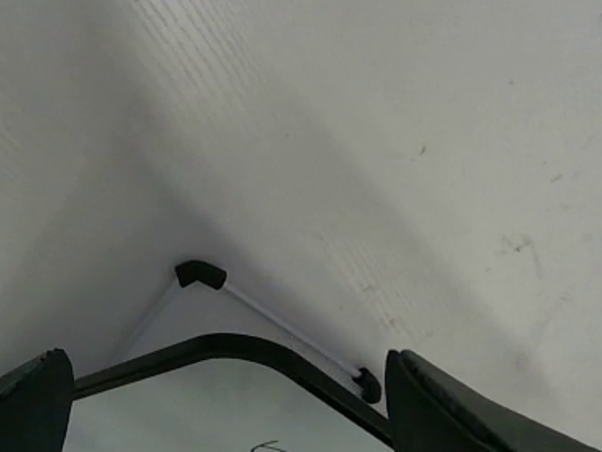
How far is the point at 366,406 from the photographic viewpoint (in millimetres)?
185

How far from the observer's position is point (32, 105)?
261mm

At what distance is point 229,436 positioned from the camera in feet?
0.694

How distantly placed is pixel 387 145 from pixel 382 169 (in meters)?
0.012

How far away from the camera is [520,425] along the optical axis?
3.82 inches

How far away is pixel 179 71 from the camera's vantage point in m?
0.277

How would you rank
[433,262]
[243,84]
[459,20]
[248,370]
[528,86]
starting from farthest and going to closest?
[433,262], [528,86], [459,20], [243,84], [248,370]

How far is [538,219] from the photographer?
0.376m

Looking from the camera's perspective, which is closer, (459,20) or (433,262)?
(459,20)

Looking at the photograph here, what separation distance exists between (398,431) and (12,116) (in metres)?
0.208

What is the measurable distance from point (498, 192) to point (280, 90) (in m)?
0.140

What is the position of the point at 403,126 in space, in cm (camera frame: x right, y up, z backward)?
(5.0, 4.8, -32.3)

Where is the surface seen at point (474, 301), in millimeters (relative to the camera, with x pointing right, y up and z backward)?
(103, -46, -385)

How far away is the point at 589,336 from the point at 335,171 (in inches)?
9.15

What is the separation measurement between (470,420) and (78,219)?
23.0 cm

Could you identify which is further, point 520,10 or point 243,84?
point 520,10

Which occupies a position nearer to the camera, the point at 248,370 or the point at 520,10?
the point at 248,370

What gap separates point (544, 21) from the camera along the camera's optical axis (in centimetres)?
32.7

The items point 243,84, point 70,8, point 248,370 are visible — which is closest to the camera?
point 248,370

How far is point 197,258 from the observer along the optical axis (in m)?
0.313

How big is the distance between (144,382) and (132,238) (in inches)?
4.87

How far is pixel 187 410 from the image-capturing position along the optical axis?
20.0 centimetres

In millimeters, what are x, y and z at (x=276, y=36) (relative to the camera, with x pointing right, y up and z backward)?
(-11, 82, -285)
